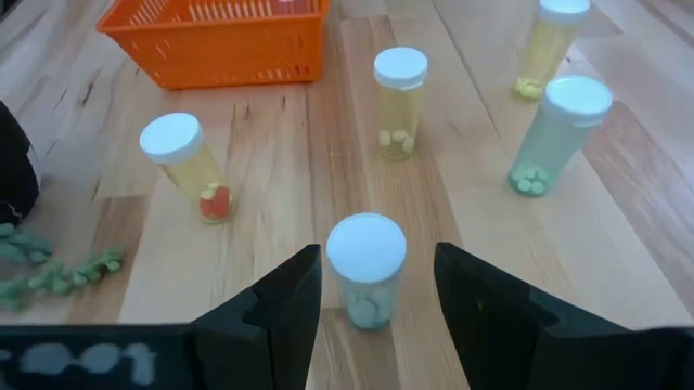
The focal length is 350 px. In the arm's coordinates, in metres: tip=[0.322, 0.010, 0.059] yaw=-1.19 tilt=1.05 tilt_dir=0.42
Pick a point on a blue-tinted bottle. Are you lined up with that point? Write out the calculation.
Blue-tinted bottle: at (367, 269)
Going straight down, the gripper lands at: (382, 261)
Error right in the image ≈ -0.005 m
Error up in the image ≈ -0.002 m
Image right, in the arm's axes = (cos(yaw), sin(yaw)) = (cos(-1.19), sin(-1.19)) = (0.372, -0.928)
Image up, in the arm's axes = (-sin(yaw), cos(yaw)) = (0.928, 0.372)
Move = error right × image right + error up × image up = -0.005 × (0.372, -0.928) + (-0.002) × (0.928, 0.372) = (-0.004, 0.004) m
Target = tip + move = (0.322, 0.010) + (-0.004, 0.004) = (0.318, 0.014) m
Length of the move = √((-0.004)² + 0.004²) = 0.006 m
Lined up (within 0.02 m)? 0.006 < 0.02, so yes
